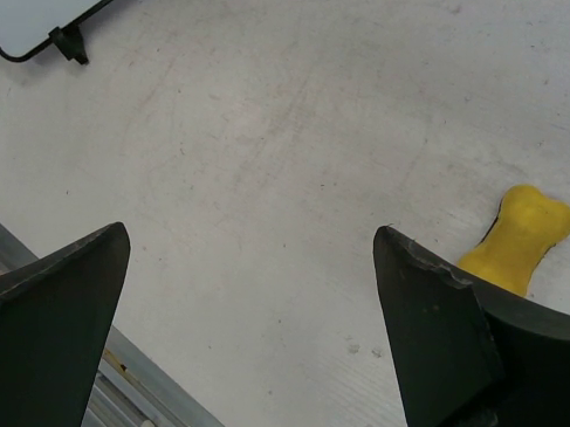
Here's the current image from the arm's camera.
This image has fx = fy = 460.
Distance from the claw tips to the small yellow bone-shaped eraser at (533, 222) is estimated at 20 cm.
